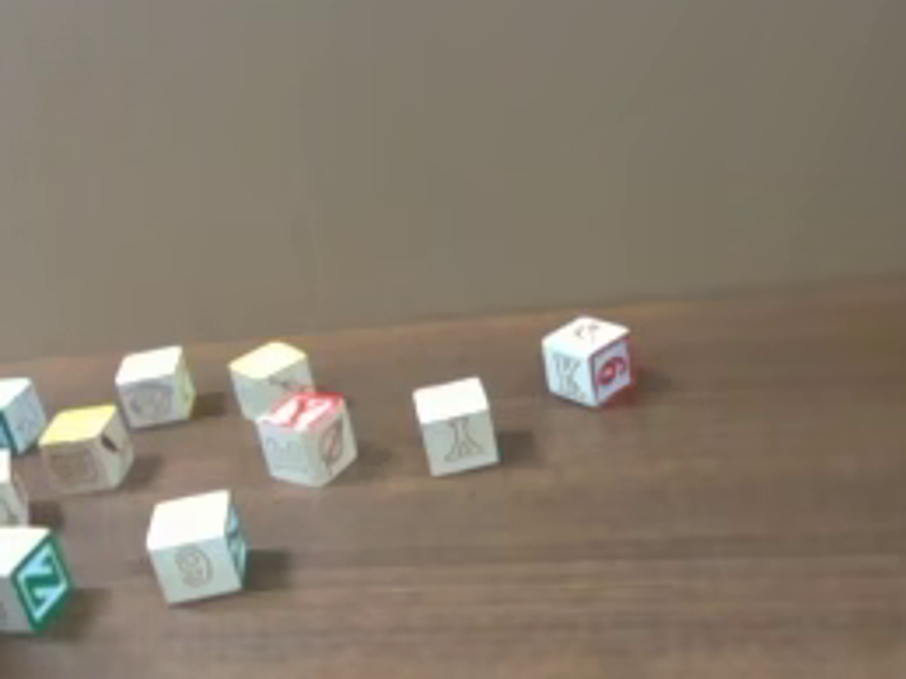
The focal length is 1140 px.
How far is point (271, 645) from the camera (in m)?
0.407
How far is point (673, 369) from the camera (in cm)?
54.5
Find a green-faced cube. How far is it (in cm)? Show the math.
Pixel: (8, 572)
Endpoints: (10, 526), (10, 631)
Span in pixels = 631 - 526 = 105 px
Physical span ~ 4.0 cm
Depth = focal length * physical span / span in pixels = 1140 * 4.0 / 105 = 43.4 cm
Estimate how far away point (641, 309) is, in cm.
61.4
